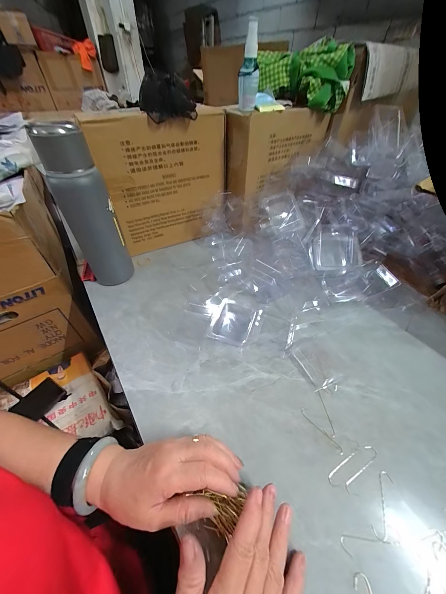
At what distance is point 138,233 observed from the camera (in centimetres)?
53.1

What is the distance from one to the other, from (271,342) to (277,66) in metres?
0.606

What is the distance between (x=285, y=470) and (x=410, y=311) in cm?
39.3

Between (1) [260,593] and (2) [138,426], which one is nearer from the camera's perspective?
(1) [260,593]

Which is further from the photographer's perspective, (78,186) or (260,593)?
(78,186)

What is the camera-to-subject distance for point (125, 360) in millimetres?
357

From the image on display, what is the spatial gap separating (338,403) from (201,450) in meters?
0.209

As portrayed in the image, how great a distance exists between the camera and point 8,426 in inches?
10.25

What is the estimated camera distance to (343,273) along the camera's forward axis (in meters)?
0.457

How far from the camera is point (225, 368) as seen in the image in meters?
0.352

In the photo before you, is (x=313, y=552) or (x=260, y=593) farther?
(x=313, y=552)

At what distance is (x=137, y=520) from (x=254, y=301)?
350mm

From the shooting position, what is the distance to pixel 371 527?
0.231 meters

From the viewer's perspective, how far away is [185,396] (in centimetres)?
31.8

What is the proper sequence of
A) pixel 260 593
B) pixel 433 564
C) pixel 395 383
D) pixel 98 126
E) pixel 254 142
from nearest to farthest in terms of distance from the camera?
pixel 260 593 < pixel 433 564 < pixel 395 383 < pixel 98 126 < pixel 254 142

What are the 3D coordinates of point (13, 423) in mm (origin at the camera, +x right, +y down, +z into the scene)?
(-252, 152, 265)

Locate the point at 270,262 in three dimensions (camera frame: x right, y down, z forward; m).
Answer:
(0.105, -0.077, 0.492)

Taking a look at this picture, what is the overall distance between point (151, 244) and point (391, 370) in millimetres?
563

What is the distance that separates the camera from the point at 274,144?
1.658ft

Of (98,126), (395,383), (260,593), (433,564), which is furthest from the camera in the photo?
(98,126)

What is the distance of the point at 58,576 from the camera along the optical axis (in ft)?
0.539

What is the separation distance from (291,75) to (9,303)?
81.9 centimetres

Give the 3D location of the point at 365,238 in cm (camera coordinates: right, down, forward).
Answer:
(31.8, -13.1, 49.2)
